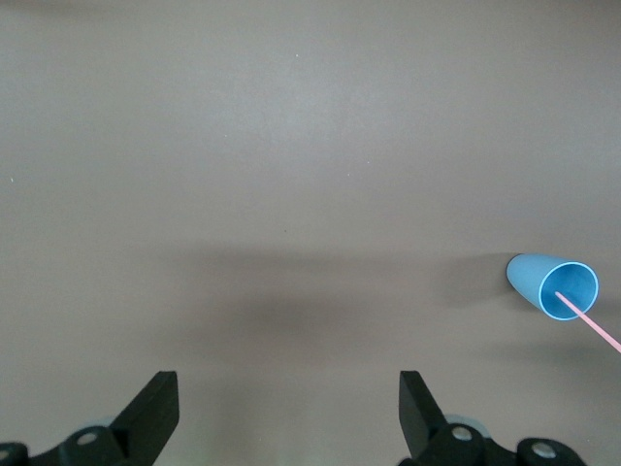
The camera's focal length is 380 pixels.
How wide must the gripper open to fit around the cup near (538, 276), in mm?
About 76 millimetres.
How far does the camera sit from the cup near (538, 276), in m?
I'd say 0.494 metres.
